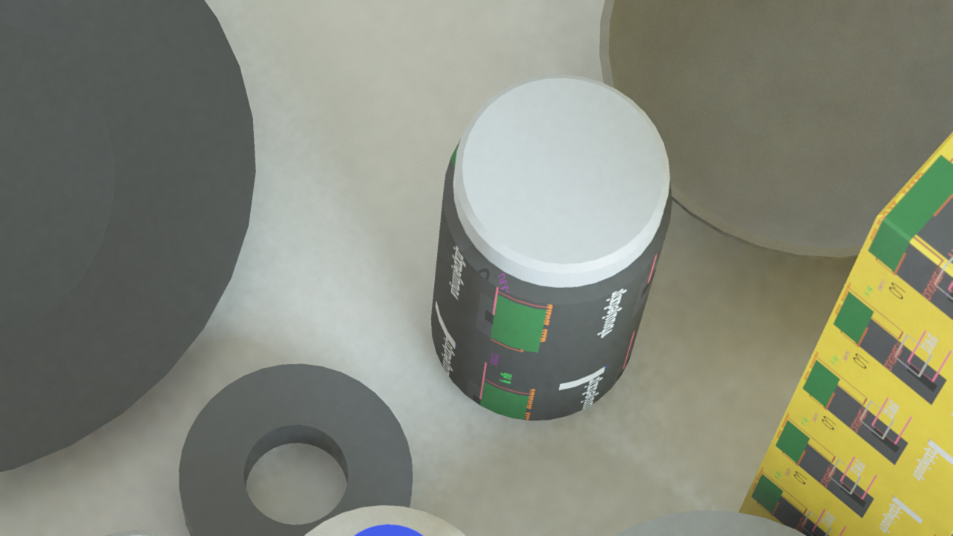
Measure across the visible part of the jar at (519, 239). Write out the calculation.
Actual size ≈ 6.4 cm
Edges: (440, 216), (653, 278)
Size in pixels = √((653 - 440)² + (278 - 216)²) = 222 px
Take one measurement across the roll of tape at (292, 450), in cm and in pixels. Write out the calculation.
Actual size ≈ 7.0 cm
Edges: (182, 450), (409, 450)
Size in pixels = 409 - 182 = 227 px
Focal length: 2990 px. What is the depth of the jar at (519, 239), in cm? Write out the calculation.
Depth = focal length · actual size / size in pixels = 2990 · 6.4 / 222 = 86.2 cm
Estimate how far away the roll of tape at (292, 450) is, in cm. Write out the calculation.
Depth = focal length · actual size / size in pixels = 2990 · 7.0 / 227 = 92.2 cm
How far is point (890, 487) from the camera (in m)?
0.826
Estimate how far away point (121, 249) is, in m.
0.953
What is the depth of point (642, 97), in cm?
96.6
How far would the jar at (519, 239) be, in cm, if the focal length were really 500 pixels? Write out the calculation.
Depth = focal length · actual size / size in pixels = 500 · 6.4 / 222 = 14.4 cm
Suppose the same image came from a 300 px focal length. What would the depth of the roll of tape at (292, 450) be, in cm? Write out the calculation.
Depth = focal length · actual size / size in pixels = 300 · 7.0 / 227 = 9.3 cm
